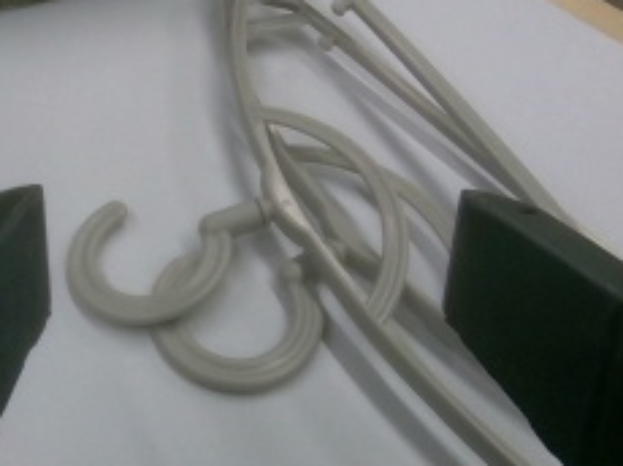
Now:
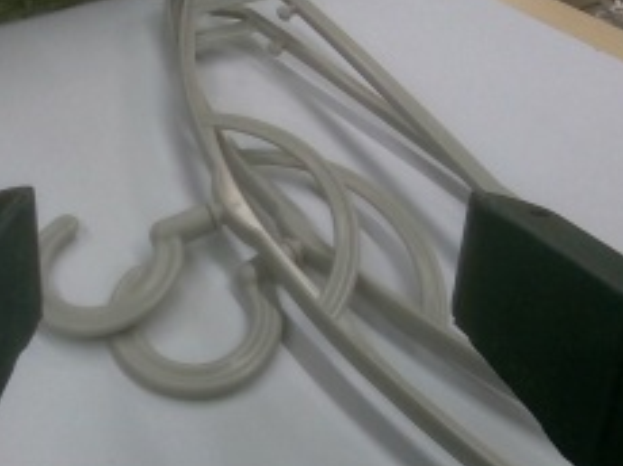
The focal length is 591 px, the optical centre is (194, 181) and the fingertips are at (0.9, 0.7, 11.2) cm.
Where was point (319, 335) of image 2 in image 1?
[360, 337]
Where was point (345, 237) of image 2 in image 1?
[393, 245]
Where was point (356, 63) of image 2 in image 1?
[409, 63]
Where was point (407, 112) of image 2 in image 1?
[461, 119]
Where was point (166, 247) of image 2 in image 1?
[215, 241]
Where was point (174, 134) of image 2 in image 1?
[222, 125]
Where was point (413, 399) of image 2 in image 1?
[448, 403]
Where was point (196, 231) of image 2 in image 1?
[244, 227]
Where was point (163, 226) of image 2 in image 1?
[212, 219]
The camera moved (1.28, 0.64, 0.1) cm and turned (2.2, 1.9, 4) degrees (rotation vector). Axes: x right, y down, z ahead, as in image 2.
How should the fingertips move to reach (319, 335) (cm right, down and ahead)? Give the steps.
In image 1: (360, 337)
Lens distortion: small
With the camera's turn undone = (360, 337) rotated by (-2.2, -1.9, -4) degrees = (352, 349)
Parallax in x = 352 - 319 = 33 px
Pixels from centre = 352 - 194 = 158 px
Depth = (focal length * move right - pixels from centre * move ahead) / parallax = (591 * 1.28 - 158 * 0.1) / 33 = (756.48 - 15.8) / 33 = 740.68 / 33 = 22.4 cm
Right of the camera = (x - centre x) * depth / focal length = (319 - 194) * 22.4 / 591 = 4.7 cm
Down from the camera = (y - centre y) * depth / focal length = (335 - 181) * 22.4 / 591 = 5.8 cm
Offset = (right, down, depth) - fingertips = (4.7, 5.8, 22.4) - (0.9, 0.7, 11.2) = (3.8, 5.1, 11.2) cm
Between the fingers? no
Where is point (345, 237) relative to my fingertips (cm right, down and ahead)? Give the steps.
In image 1: (393, 245)
Lens distortion: small
With the camera's turn undone = (393, 245) rotated by (-2.2, -1.9, -4) degrees = (377, 254)
Parallax in x = 377 - 345 = 32 px
Pixels from centre = 377 - 194 = 183 px
Depth = (focal length * move right - pixels from centre * move ahead) / parallax = (591 * 1.28 - 183 * 0.1) / 32 = (756.48 - 18.3) / 32 = 738.18 / 32 = 23.1 cm
Right of the camera = (x - centre x) * depth / focal length = (345 - 194) * 23.1 / 591 = 5.9 cm
Down from the camera = (y - centre y) * depth / focal length = (237 - 181) * 23.1 / 591 = 2.2 cm
Offset = (right, down, depth) - fingertips = (5.9, 2.2, 23.1) - (0.9, 0.7, 11.2) = (5.0, 1.5, 11.9) cm
Between the fingers? no
